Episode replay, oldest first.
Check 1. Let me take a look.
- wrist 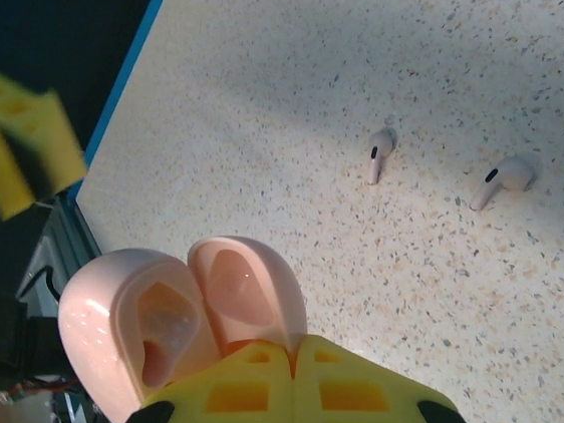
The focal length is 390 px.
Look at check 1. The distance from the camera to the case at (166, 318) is 7.8cm.
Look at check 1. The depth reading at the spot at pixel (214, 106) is 40.0cm.
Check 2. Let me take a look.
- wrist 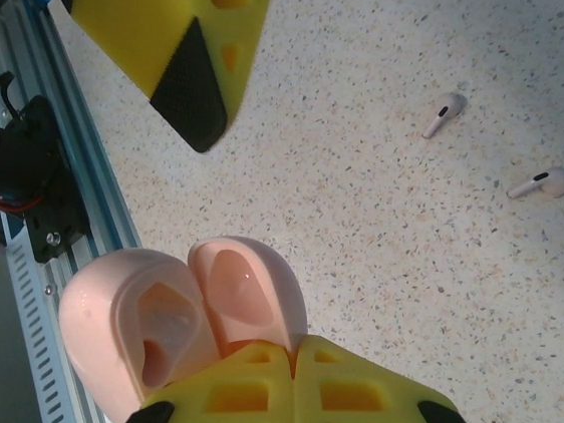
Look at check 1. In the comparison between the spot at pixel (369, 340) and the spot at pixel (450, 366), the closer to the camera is the spot at pixel (450, 366).
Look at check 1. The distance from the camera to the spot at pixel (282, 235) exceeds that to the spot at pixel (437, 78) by 5.8cm.
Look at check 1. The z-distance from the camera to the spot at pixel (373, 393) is 7.0cm.
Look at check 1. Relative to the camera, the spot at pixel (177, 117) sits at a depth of 44.6cm.
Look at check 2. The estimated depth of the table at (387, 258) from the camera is 25.9cm.
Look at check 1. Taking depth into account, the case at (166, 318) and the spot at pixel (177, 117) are 40.1cm apart.
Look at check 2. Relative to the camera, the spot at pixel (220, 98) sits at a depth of 7.8cm.
